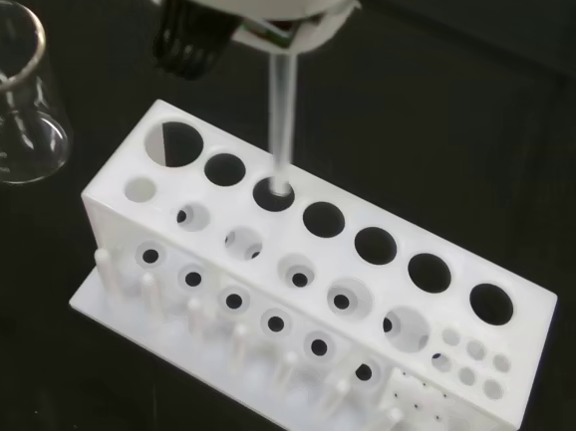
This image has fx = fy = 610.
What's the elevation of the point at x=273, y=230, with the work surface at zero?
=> 9.0 centimetres
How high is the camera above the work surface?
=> 35.7 centimetres
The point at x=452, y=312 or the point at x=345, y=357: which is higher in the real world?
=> the point at x=452, y=312
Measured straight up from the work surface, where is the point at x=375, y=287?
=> 9.0 centimetres
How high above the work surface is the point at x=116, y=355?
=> 0.0 centimetres
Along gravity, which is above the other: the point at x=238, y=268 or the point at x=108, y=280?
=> the point at x=238, y=268
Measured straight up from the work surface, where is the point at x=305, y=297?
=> 9.0 centimetres
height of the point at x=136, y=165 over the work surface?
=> 8.9 centimetres
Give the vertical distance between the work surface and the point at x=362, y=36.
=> 0.0 centimetres
